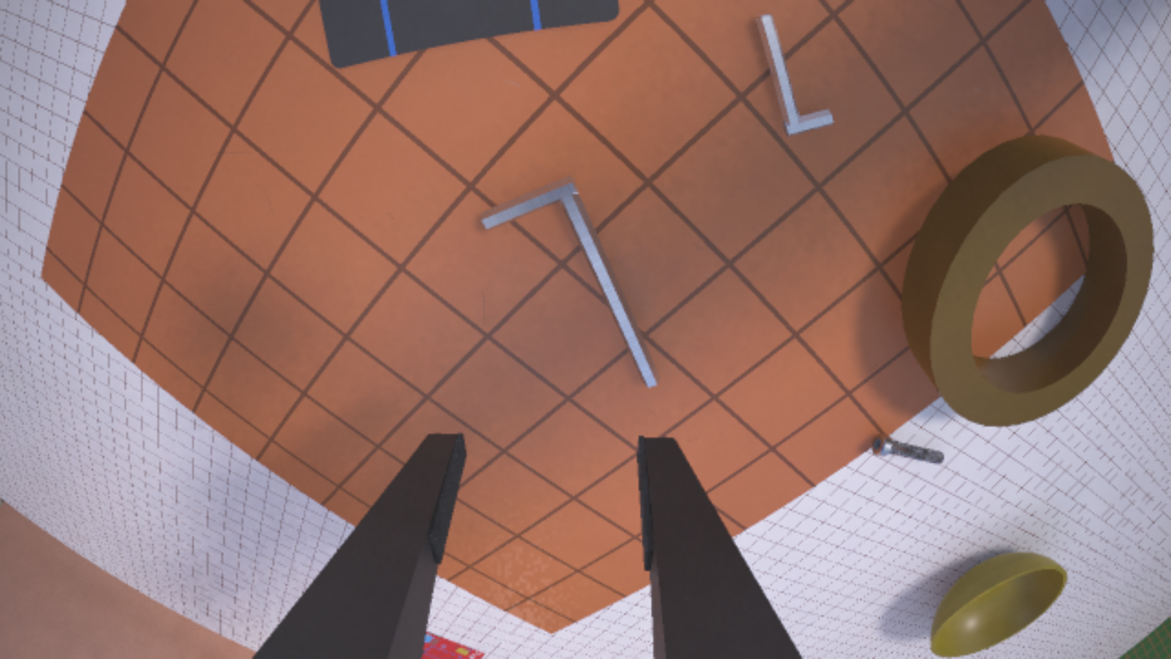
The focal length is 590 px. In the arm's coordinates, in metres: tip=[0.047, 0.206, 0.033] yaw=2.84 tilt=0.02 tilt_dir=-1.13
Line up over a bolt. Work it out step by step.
Bolt: pixel (897, 447)
Where the gripper would land: (567, 298)
Gap right in the picture: about 0.134 m
Gap up in the picture: about -0.063 m
Picture right, in the arm's axes = (cos(yaw), sin(yaw)) = (cos(2.84), sin(2.84)) = (-0.955, 0.297)
Picture up, in the arm's axes = (-sin(yaw), cos(yaw)) = (-0.297, -0.955)
Move = gap right * picture right + gap up * picture up = 0.134 * (-0.955, 0.297) + (-0.063) * (-0.297, -0.955) = (-0.109, 0.100) m
Goal = tip + move = (0.047, 0.206) + (-0.109, 0.100) = (-0.062, 0.306) m
Distance to move = sqrt((-0.109)^2 + 0.100^2) = 0.148 m
Already lined up (within 0.02 m)? 0.148 >= 0.02, so no
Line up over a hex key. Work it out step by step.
Hex key: pixel (591, 253)
Where the gripper would land: (567, 298)
Gap right in the picture: about 0.008 m
Gap up in the picture: about 0.018 m
Picture right, in the arm's axes = (cos(yaw), sin(yaw)) = (cos(2.84), sin(2.84)) = (-0.955, 0.297)
Picture up, in the arm's axes = (-sin(yaw), cos(yaw)) = (-0.297, -0.955)
Move = gap right * picture right + gap up * picture up = 0.008 * (-0.955, 0.297) + 0.018 * (-0.297, -0.955) = (-0.013, -0.015) m
Goal = tip + move = (0.047, 0.206) + (-0.013, -0.015) = (0.034, 0.191) m
Distance to move = sqrt((-0.013)^2 + (-0.015)^2) = 0.01985 m
Already lined up (within 0.02 m)? 0.01985 < 0.02, so yes
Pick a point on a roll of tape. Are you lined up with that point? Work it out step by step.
Roll of tape: pixel (972, 249)
Where the gripper would land: (567, 298)
Gap right in the picture: about 0.125 m
Gap up in the picture: about 0.033 m
Picture right, in the arm's axes = (cos(yaw), sin(yaw)) = (cos(2.84), sin(2.84)) = (-0.955, 0.297)
Picture up, in the arm's axes = (-sin(yaw), cos(yaw)) = (-0.297, -0.955)
Move = gap right * picture right + gap up * picture up = 0.125 * (-0.955, 0.297) + 0.033 * (-0.297, -0.955) = (-0.129, 0.006) m
Goal = tip + move = (0.047, 0.206) + (-0.129, 0.006) = (-0.082, 0.212) m
Distance to move = sqrt((-0.129)^2 + 0.006^2) = 0.129 m
Lined up (within 0.02 m)? 0.129 >= 0.02, so no
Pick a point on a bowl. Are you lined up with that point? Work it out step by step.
Bowl: pixel (998, 604)
Where the gripper would land: (567, 298)
Gap right in the picture: about 0.273 m
Gap up in the picture: about -0.210 m
Picture right, in the arm's axes = (cos(yaw), sin(yaw)) = (cos(2.84), sin(2.84)) = (-0.955, 0.297)
Picture up, in the arm's axes = (-sin(yaw), cos(yaw)) = (-0.297, -0.955)
Move = gap right * picture right + gap up * picture up = 0.273 * (-0.955, 0.297) + (-0.210) * (-0.297, -0.955) = (-0.198, 0.282) m
Goal = tip + move = (0.047, 0.206) + (-0.198, 0.282) = (-0.151, 0.488) m
Distance to move = sqrt((-0.198)^2 + 0.282^2) = 0.345 m
Lined up (within 0.02 m)? 0.345 >= 0.02, so no
